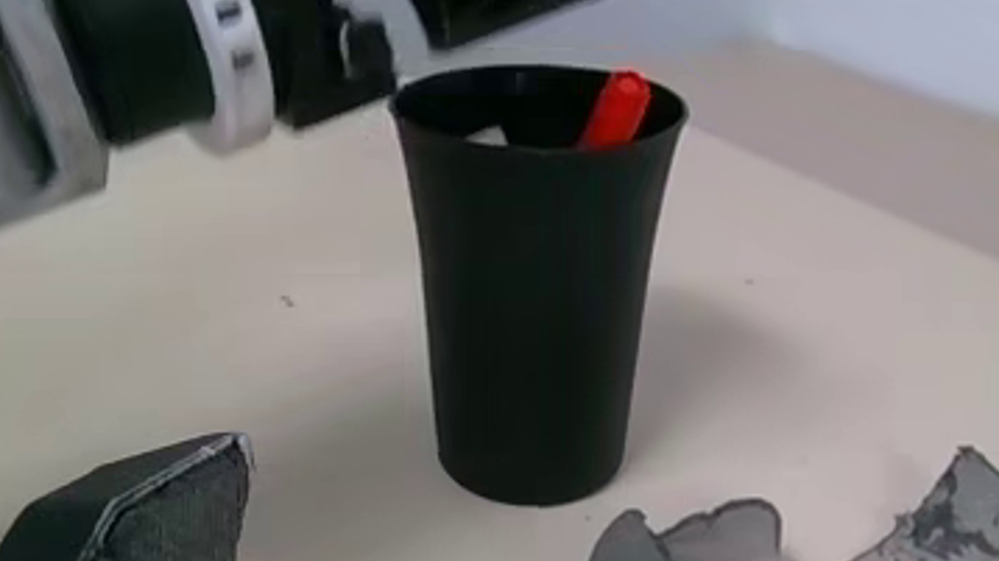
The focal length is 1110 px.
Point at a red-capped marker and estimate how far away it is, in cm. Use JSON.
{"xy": [623, 107], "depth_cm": 25.1}
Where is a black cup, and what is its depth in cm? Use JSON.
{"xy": [534, 311], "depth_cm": 28.2}
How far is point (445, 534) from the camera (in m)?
0.307
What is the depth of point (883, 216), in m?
0.528
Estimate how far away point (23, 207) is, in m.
0.213
